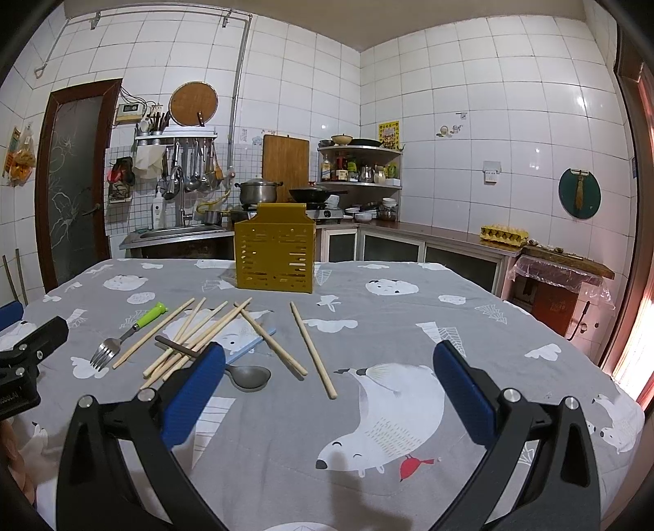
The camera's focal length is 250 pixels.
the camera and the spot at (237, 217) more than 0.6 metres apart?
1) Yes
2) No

1)

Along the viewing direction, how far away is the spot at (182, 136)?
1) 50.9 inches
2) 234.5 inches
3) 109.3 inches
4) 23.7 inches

1)

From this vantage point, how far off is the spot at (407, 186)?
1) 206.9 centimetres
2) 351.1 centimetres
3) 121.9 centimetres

1)

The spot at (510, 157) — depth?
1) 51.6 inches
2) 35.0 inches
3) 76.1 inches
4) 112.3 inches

1)

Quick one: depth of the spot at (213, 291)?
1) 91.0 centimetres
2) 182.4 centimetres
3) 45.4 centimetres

3)

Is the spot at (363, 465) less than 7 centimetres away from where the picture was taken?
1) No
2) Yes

1)

